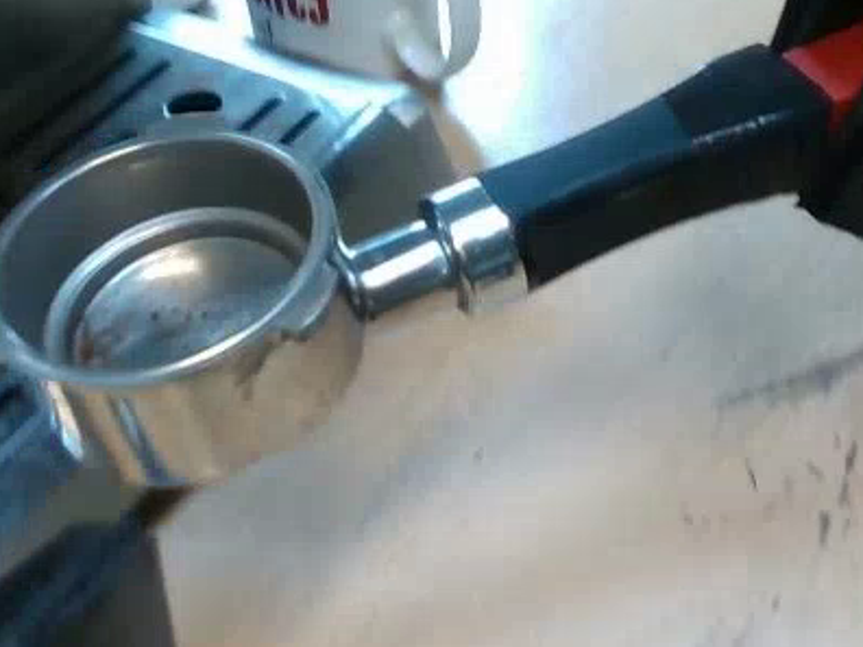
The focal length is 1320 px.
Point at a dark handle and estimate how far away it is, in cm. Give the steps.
Location: (728, 136)
Opposite edges: (517, 239), (822, 93)
Apparent span = sqrt((822 - 517)^2 + (239 - 93)^2) = 338 px
True span: about 7.1 cm
Depth = focal length * true span / apparent span = 1320 * 7.1 / 338 = 27.7 cm
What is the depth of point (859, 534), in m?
0.39
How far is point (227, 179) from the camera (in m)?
0.27
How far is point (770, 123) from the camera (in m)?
0.27
